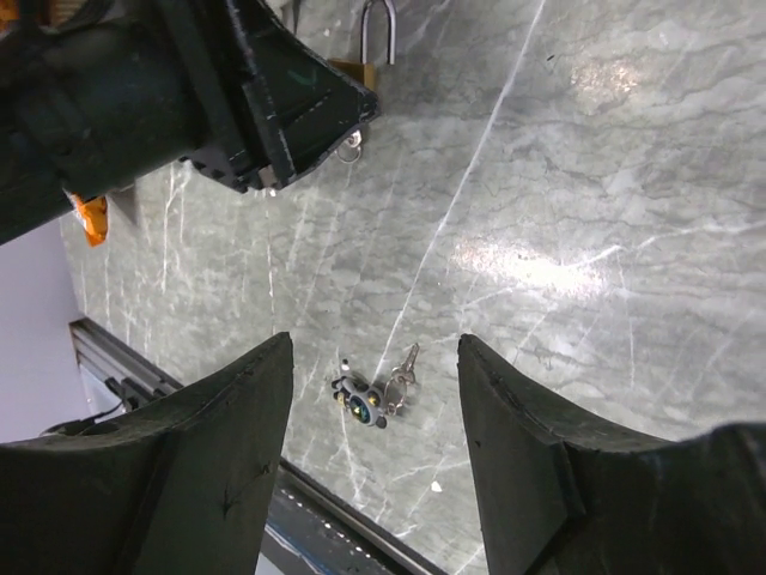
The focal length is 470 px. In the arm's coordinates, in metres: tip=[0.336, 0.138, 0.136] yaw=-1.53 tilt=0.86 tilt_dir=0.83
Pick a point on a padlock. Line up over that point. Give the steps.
Padlock: at (363, 72)
Spot straight below the gripper: (537, 264)
Offset right in the image ≈ -0.101 m
Offset up in the image ≈ 0.095 m
Image right, in the arm's axes = (cos(yaw), sin(yaw)) = (cos(-1.53), sin(-1.53)) = (0.041, -0.999)
Image up, in the arm's axes = (-sin(yaw), cos(yaw)) = (0.999, 0.041)
Move = offset right × image right + offset up × image up = -0.101 × (0.041, -0.999) + 0.095 × (0.999, 0.041) = (0.091, 0.105) m
New position = tip + move = (0.336, 0.138) + (0.091, 0.105) = (0.427, 0.243) m
Length of the move = √(0.091² + 0.105²) = 0.139 m
Lined up before moving (within 0.02 m)? 0.139 ≥ 0.02, so no
